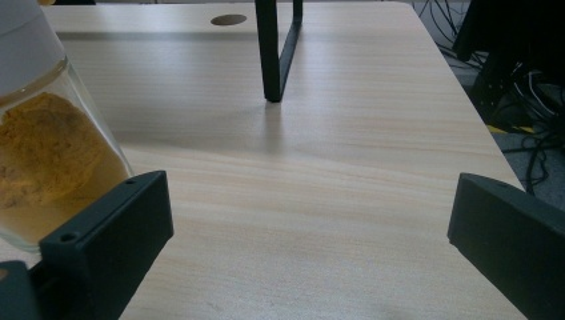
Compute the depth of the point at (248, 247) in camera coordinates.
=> 146mm.
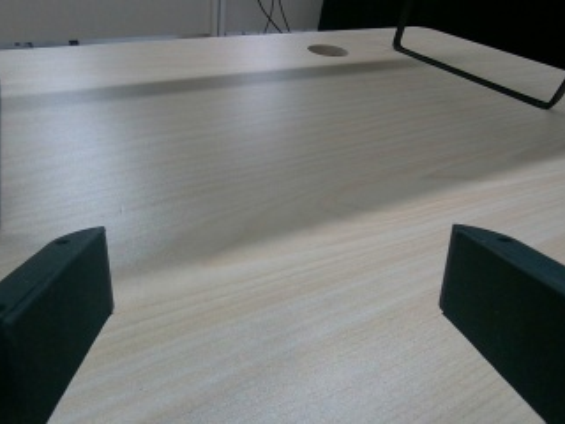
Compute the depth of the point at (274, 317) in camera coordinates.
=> 178mm.
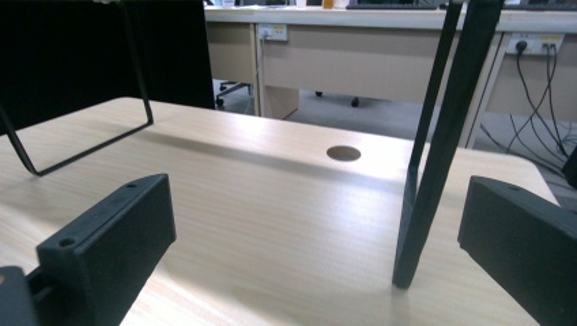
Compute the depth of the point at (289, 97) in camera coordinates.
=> 2444mm.
